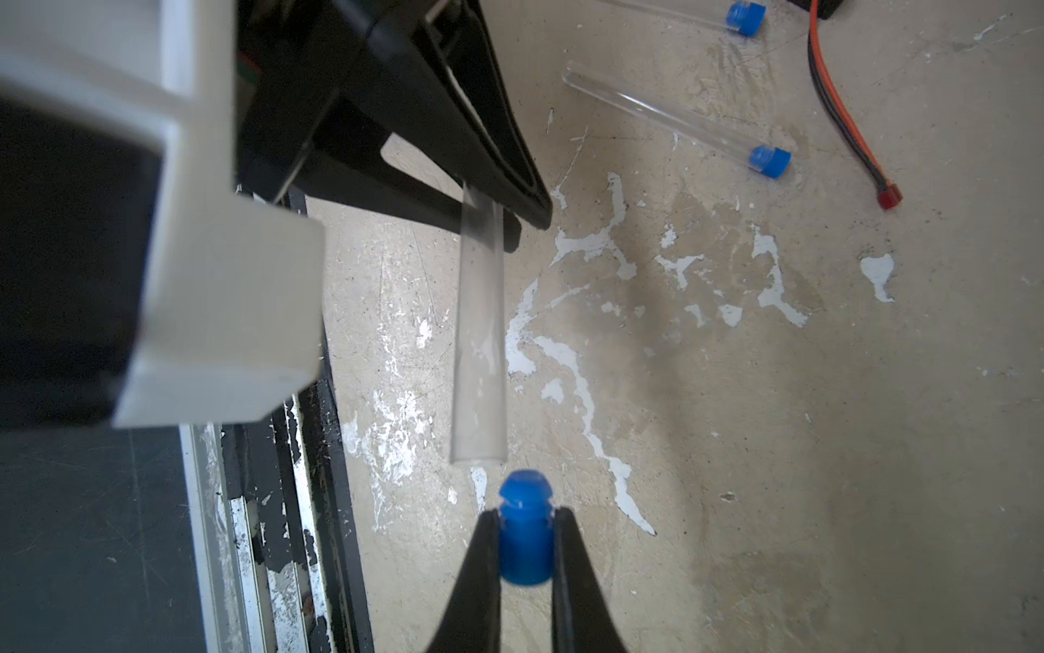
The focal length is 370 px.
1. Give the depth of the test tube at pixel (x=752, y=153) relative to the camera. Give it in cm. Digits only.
24.3
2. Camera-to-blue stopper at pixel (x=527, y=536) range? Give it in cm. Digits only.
8.5
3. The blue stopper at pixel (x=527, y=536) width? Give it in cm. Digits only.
1.2
